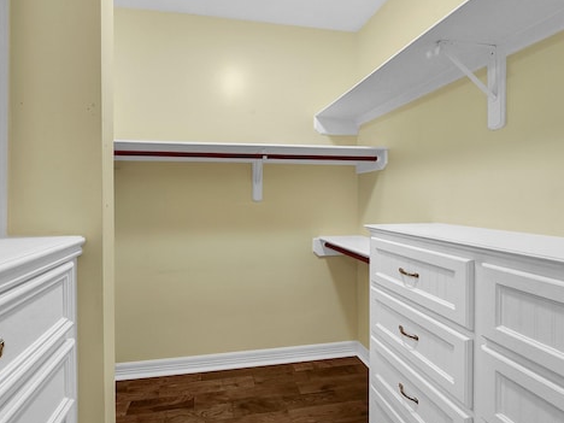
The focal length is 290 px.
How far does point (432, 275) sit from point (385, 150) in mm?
974

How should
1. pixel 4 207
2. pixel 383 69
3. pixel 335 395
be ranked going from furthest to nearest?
pixel 335 395, pixel 383 69, pixel 4 207

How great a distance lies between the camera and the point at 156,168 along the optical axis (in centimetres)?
179

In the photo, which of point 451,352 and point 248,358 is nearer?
point 451,352

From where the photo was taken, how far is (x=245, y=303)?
6.55ft

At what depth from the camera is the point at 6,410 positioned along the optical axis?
514 mm

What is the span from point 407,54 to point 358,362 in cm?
188

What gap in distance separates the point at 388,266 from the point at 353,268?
97 centimetres

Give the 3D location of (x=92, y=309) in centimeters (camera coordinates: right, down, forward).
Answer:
(-57, 29, 84)

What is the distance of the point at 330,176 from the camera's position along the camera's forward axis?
2.10m

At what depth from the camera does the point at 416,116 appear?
1.58 metres

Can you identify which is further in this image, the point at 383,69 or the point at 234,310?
the point at 234,310

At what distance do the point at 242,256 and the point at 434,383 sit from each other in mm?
1241

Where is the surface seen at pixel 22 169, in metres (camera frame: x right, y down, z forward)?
(-0.75, -0.12, 0.77)

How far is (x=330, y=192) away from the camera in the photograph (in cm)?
211

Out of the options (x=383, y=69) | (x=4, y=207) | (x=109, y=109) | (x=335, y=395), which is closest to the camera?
(x=4, y=207)

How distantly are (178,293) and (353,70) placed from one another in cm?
197

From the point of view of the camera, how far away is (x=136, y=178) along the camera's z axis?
1767mm

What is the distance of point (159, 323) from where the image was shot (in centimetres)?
186

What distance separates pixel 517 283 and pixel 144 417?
1.71 meters

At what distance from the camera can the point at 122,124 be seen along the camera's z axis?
1.73m

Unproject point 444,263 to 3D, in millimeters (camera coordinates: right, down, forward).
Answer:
(480, 152, 947)

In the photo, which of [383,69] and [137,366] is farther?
[137,366]
